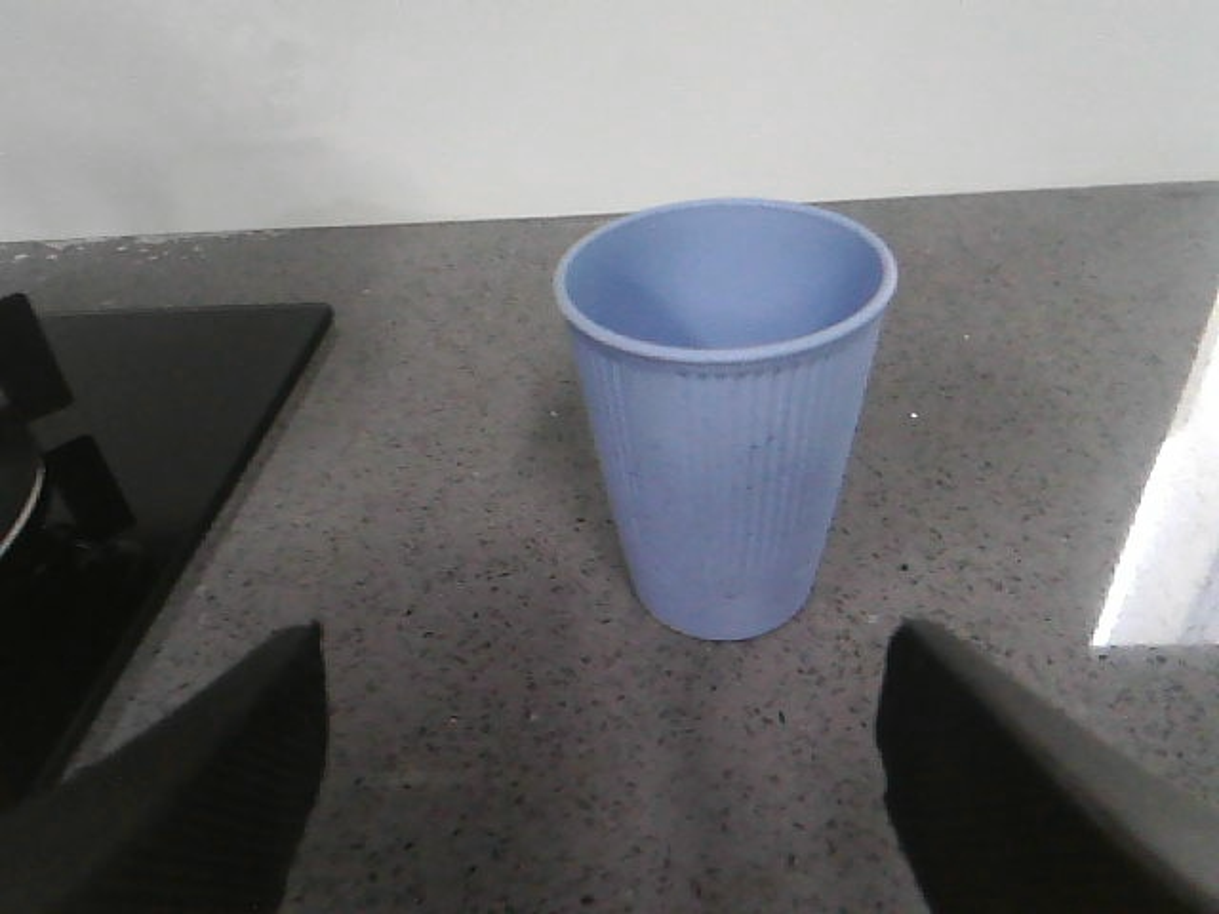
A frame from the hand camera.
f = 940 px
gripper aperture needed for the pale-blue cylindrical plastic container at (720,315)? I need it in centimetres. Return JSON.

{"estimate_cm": 7}

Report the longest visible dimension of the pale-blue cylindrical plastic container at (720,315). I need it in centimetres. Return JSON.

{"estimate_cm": 12}

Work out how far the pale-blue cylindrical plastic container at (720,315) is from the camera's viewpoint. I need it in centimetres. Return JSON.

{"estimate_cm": 26}

